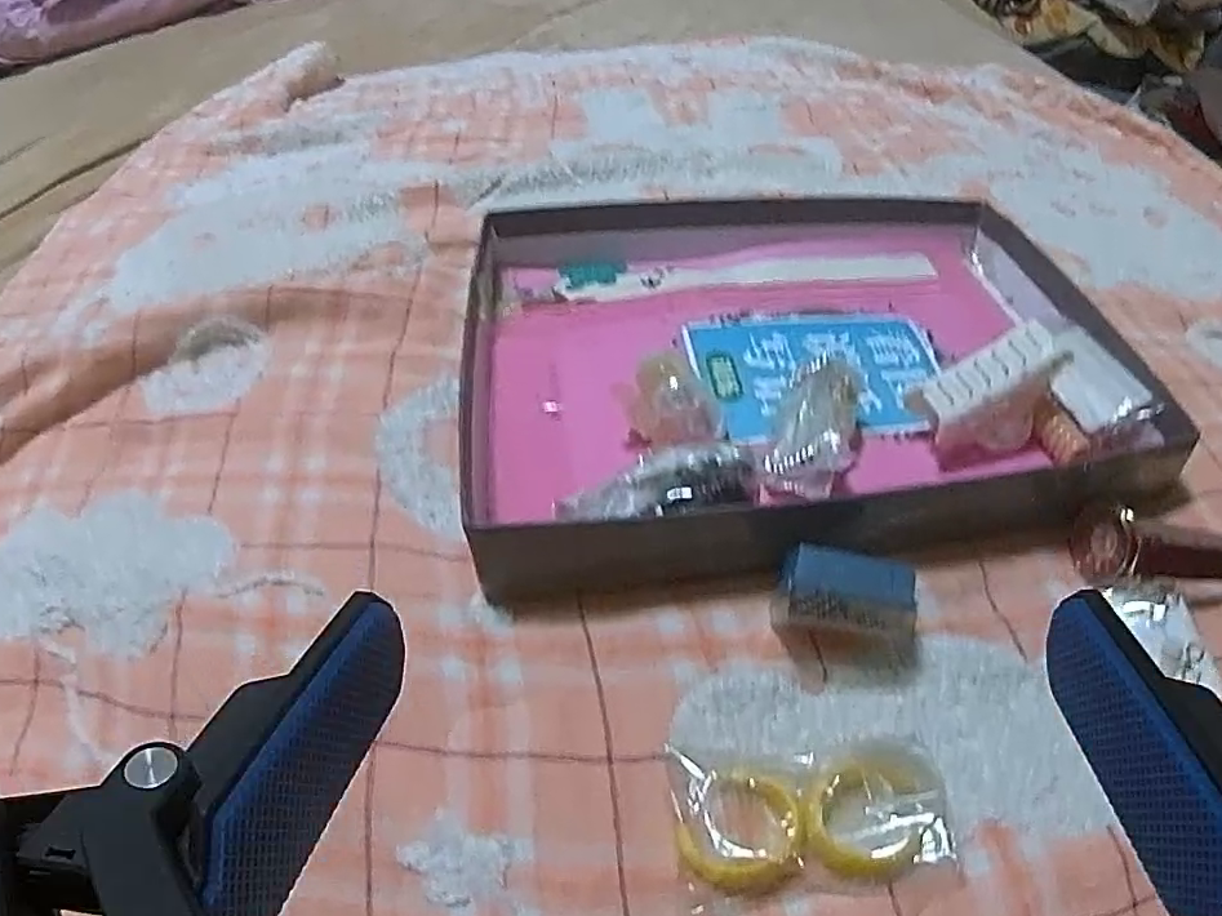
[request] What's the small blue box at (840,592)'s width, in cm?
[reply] 2.7cm.
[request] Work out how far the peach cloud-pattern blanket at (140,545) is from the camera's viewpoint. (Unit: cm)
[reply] 25.9cm.
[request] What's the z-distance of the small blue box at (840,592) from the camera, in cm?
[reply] 24.6cm.
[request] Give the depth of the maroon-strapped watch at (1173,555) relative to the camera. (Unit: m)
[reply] 0.272m.
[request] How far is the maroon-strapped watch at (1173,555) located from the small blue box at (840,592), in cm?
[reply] 14.3cm.
